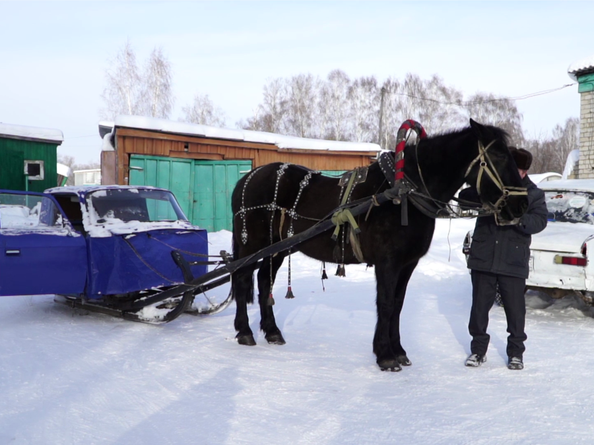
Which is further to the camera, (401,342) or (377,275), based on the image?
(401,342)

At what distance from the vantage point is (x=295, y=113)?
38408 mm

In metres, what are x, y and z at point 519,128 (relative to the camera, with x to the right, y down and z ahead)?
(18.51, -7.81, 40.71)

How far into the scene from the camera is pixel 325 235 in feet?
15.8

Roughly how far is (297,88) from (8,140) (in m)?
25.2

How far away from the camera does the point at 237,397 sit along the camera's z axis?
3684 mm

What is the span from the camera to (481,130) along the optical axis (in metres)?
3.89

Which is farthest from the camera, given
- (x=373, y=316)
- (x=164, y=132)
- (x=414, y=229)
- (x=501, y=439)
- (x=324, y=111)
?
(x=324, y=111)

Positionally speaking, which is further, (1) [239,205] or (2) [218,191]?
(2) [218,191]

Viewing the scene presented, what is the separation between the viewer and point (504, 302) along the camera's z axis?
438 cm

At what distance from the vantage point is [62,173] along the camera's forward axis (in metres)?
31.2

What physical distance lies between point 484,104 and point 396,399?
129 feet

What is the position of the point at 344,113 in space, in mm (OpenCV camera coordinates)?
(3667, -8417, 38292)

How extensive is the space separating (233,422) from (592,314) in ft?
17.3

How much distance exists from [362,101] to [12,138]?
2649cm

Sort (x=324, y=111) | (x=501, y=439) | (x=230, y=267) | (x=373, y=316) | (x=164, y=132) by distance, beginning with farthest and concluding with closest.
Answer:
(x=324, y=111)
(x=164, y=132)
(x=373, y=316)
(x=230, y=267)
(x=501, y=439)

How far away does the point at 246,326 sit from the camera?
17.3 ft

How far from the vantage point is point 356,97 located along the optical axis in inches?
1516

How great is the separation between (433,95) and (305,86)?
1019cm

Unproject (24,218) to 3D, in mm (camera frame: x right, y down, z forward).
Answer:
(-6069, -89, 11347)

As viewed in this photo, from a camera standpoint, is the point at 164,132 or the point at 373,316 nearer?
the point at 373,316

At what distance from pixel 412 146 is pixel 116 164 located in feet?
35.3

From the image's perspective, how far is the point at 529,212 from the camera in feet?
13.6
